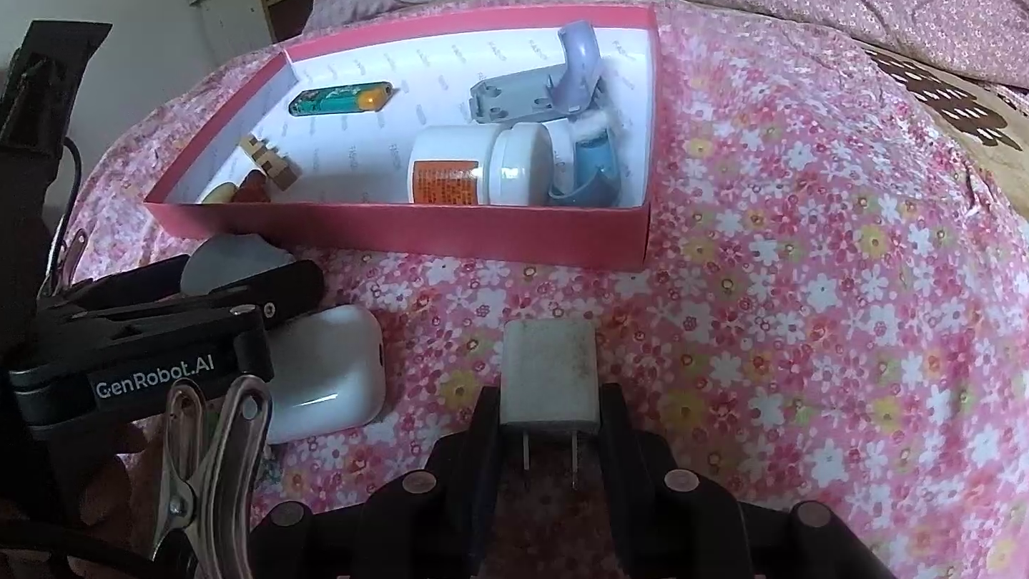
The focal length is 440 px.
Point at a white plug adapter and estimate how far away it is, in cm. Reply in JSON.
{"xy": [550, 374], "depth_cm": 10.9}
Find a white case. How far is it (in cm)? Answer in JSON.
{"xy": [328, 374], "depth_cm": 12.0}
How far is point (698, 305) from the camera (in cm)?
14.1
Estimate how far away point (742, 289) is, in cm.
14.2
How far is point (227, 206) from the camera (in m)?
0.156
